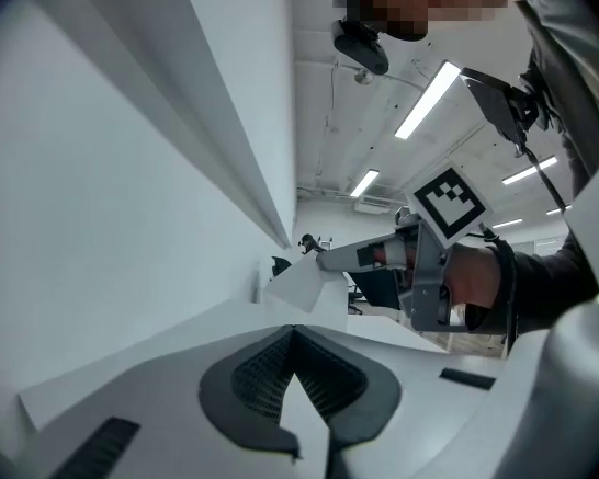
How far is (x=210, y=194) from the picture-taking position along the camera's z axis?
662 millimetres

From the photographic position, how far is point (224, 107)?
0.43 meters

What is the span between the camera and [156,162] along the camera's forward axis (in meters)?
0.35

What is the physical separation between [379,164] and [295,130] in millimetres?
2137

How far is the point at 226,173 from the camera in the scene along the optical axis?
2.543ft

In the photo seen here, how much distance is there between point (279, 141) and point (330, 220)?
13.665ft

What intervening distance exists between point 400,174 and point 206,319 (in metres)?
4.76

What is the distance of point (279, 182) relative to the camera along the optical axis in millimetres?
1502

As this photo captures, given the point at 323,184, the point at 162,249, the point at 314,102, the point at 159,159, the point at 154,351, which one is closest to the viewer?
the point at 154,351

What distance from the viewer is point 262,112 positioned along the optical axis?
0.72 m

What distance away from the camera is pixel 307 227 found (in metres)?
5.22

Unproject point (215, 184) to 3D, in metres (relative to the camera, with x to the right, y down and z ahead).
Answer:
(-0.388, -0.259, 0.699)

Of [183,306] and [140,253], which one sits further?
[183,306]

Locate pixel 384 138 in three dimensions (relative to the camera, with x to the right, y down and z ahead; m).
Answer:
(1.583, -1.885, 2.638)

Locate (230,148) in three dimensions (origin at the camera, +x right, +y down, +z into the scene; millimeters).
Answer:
(-297, -403, 643)

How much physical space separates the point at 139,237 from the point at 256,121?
66.4 cm

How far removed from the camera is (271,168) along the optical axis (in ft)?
3.63

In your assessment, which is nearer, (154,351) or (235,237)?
(154,351)

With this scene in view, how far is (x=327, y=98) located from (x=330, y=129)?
75.9 cm

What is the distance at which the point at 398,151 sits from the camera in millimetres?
2927

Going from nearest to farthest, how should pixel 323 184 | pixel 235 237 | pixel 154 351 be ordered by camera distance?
1. pixel 154 351
2. pixel 235 237
3. pixel 323 184

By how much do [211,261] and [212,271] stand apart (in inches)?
2.23

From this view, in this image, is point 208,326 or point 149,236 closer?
point 149,236
